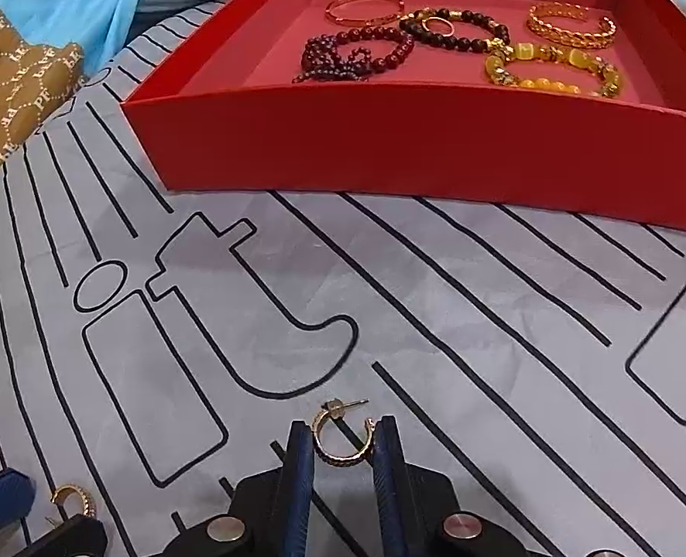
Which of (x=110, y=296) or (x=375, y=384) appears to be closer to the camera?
(x=375, y=384)

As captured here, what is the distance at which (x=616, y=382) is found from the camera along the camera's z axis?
121mm

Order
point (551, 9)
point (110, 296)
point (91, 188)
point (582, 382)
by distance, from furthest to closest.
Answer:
point (551, 9), point (91, 188), point (110, 296), point (582, 382)

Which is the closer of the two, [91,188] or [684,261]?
[684,261]

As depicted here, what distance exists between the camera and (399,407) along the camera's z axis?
0.129 meters

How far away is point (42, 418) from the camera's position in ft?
0.475

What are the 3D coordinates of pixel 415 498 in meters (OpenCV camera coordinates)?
(0.014, 0.042, 0.085)

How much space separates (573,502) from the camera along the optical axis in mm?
104

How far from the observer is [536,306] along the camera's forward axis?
0.461 feet

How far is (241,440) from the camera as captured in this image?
13.1 cm

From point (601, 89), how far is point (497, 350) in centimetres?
16.4

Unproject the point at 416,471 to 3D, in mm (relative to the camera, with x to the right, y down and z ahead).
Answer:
(15, 40, 94)

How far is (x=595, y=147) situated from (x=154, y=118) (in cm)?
15.8

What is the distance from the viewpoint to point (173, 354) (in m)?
0.150

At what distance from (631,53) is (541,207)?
17.1 cm

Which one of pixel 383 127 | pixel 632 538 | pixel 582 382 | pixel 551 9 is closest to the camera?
pixel 632 538

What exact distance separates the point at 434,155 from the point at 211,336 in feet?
0.315

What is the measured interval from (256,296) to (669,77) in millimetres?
231

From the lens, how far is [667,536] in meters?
0.092

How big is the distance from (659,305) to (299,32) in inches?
10.67

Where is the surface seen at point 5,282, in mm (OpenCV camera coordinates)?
(-166, -2, 194)

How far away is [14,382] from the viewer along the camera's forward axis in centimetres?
15.6
